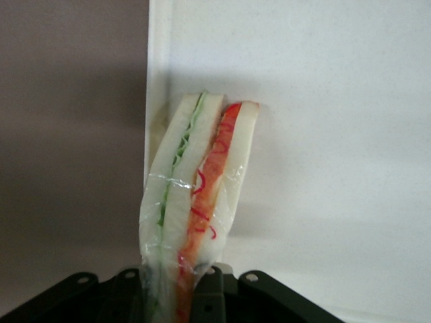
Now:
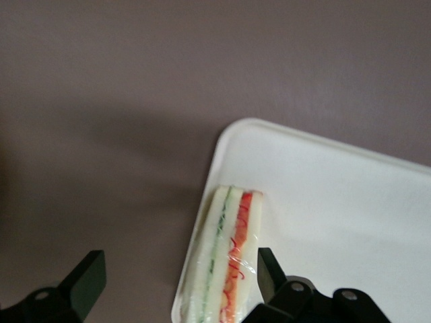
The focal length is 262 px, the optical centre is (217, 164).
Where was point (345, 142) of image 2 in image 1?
out of view
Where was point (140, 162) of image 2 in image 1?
[43, 58]
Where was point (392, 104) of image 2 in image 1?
out of view
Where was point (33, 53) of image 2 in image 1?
out of view
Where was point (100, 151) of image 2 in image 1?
out of view
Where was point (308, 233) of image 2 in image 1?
[327, 137]
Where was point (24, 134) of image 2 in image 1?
out of view
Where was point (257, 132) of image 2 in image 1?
out of view
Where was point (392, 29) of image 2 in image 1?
out of view
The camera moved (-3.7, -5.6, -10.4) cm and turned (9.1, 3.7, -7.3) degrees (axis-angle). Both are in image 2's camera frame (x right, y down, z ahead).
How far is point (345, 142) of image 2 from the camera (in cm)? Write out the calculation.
Match in image 1: out of view, so can't triangulate
Depth by eye ≈ 26.2 cm
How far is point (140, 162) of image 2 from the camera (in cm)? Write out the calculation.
Match in image 1: (43, 58)
Lens distortion: small
With the camera's turn undone = (43, 58) rotated by (-9.1, -3.7, 7.3) degrees = (41, 79)
Parallax in x = 41 − 140 = -99 px
Pixels from centre = 41 − 217 = -176 px
Depth = (focal length × move right − pixels from centre × move ahead) ÷ parallax = (262 × (-3.7) − (-176) × (-10.4)) ÷ (-99) = (-969.4 − 1830.4) ÷ (-99) = -2799.8 ÷ (-99) = 28.3 cm
